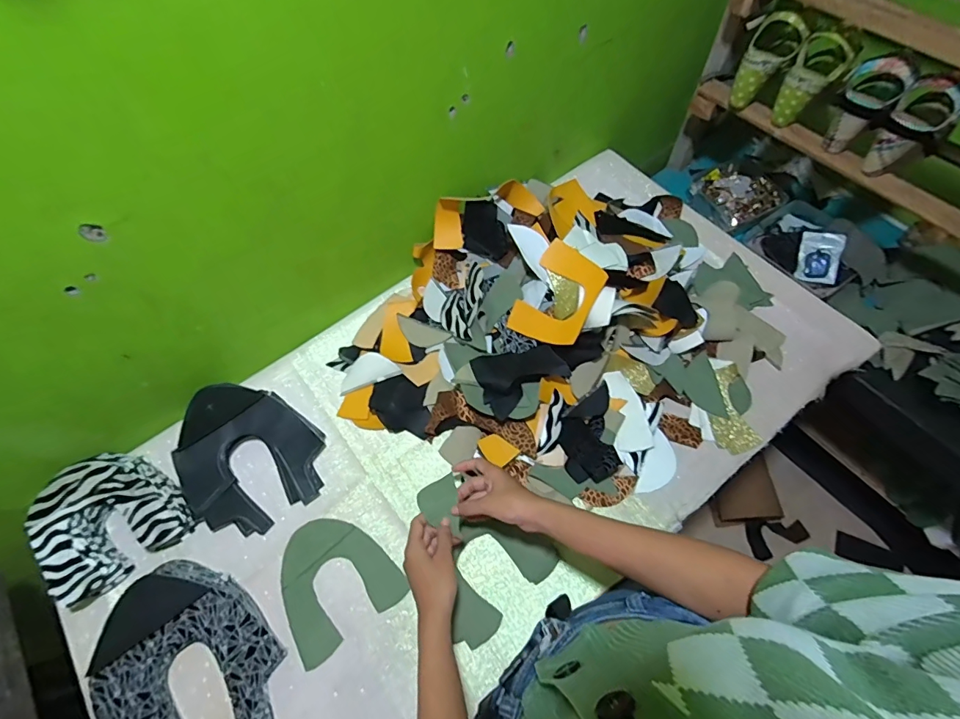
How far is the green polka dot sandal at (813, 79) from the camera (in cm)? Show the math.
Edges: (771, 119), (851, 44)
True size ≈ 18.9 cm
Size in pixels = √((851 − 771)² + (119 − 44)²) = 110 px
Focal length ≈ 440 px
Depth = focal length × true size / size in pixels = 440 × 18.9 / 110 = 75.6 cm
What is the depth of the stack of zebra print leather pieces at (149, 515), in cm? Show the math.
Edges: (41, 577), (176, 483)
True size ≈ 22.9 cm
Size in pixels = √((176 − 41)² + (577 − 483)²) = 165 px
Depth = focal length × true size / size in pixels = 440 × 22.9 / 165 = 61.1 cm
